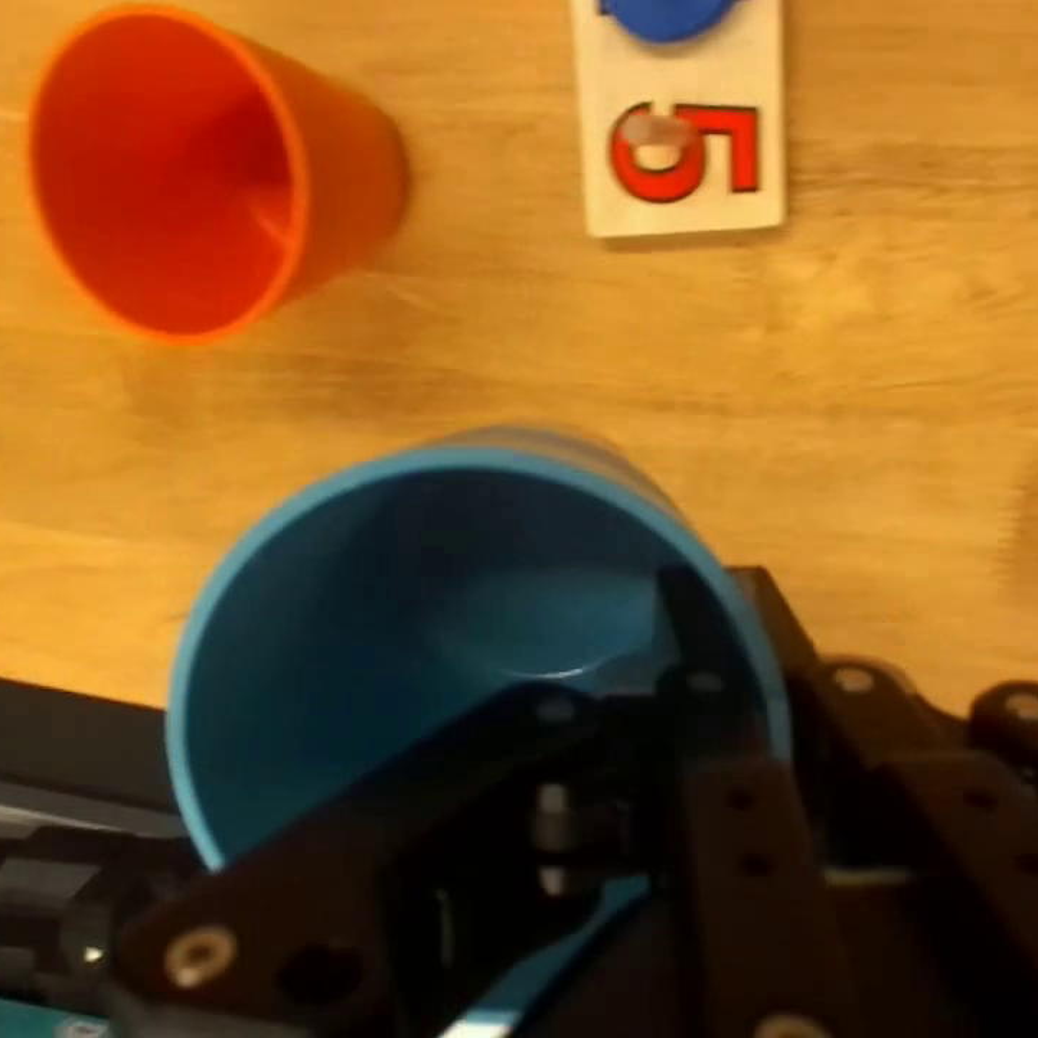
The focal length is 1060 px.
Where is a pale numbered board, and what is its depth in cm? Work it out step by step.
Location: (705, 185)
Opposite edges: (580, 119), (783, 114)
Apparent size = sqrt((783 - 580)^2 + (119 - 114)^2) = 203 px
Physical size ≈ 5.4 cm
Distance = focal length * physical size / apparent size = 1060 * 5.4 / 203 = 28.2 cm
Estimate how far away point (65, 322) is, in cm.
37.3
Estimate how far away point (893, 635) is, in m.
0.320
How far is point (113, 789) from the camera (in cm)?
87.1
